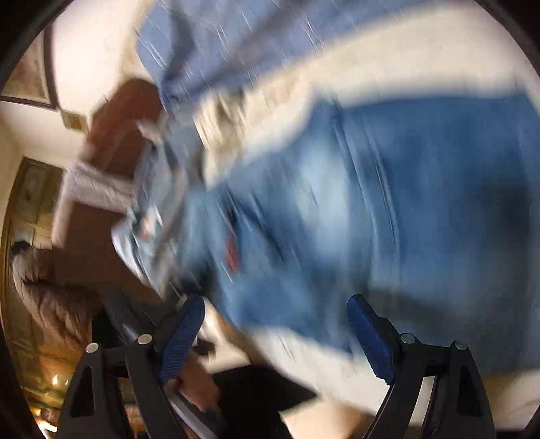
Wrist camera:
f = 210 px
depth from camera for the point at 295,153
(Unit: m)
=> 0.195m.
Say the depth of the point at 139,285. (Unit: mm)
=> It's about 696mm away.
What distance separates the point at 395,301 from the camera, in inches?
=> I'd say 4.6in.
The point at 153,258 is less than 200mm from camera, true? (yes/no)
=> No.
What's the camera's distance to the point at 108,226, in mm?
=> About 622mm from the camera.
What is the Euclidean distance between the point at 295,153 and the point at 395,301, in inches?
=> 6.3in or so.
